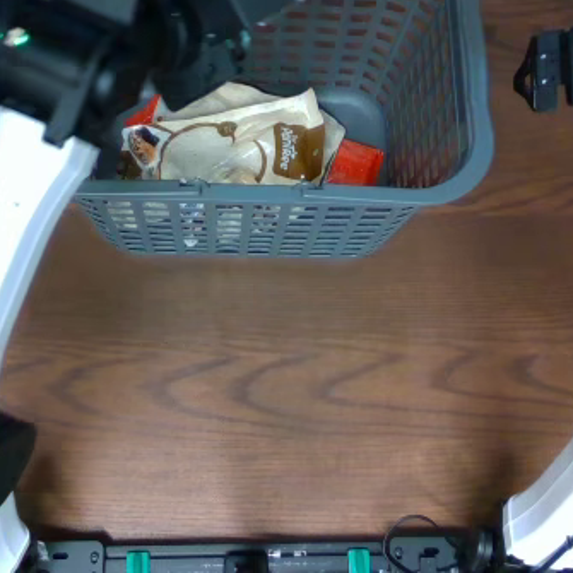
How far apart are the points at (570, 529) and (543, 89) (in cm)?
37.0
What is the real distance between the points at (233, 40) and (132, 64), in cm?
15.3
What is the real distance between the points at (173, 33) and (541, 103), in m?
0.367
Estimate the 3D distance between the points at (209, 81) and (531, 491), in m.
0.440
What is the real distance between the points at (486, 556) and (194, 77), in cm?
49.8
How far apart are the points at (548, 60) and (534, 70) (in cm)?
1.4
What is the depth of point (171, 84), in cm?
56.4
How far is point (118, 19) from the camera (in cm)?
42.9
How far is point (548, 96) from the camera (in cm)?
68.8
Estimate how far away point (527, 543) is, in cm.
65.7
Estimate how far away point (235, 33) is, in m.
0.554
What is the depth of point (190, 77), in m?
0.556
